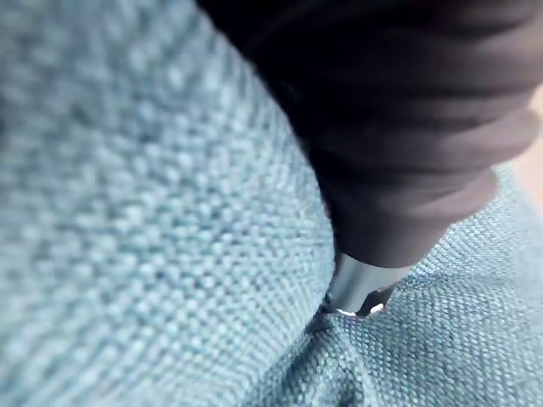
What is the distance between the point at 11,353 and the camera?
0.109 feet

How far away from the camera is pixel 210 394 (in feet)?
0.20

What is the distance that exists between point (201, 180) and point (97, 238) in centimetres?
1.9

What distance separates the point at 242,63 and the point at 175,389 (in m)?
0.07

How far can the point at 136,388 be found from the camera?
4.7 cm

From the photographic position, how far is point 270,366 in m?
0.08

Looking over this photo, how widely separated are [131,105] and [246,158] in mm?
21

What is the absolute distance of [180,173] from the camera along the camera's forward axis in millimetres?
45

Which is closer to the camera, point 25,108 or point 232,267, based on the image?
point 25,108

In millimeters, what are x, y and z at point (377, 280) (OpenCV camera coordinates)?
(28, 20, 73)

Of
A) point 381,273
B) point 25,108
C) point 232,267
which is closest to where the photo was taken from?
point 25,108

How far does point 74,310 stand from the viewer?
0.133 ft

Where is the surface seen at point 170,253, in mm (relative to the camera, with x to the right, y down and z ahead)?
(-20, 8, 47)

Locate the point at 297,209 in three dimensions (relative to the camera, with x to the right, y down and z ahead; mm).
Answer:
(5, 0, 64)

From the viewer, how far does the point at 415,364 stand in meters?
0.07

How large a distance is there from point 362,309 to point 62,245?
74 mm

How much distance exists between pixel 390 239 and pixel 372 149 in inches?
1.15

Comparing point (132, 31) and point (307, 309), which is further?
point (307, 309)

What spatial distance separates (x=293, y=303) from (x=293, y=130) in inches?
1.84

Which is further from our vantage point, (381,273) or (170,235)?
(381,273)

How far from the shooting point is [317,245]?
0.237 feet

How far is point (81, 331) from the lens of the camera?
0.04m

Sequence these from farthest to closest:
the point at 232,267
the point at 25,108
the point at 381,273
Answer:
1. the point at 381,273
2. the point at 232,267
3. the point at 25,108
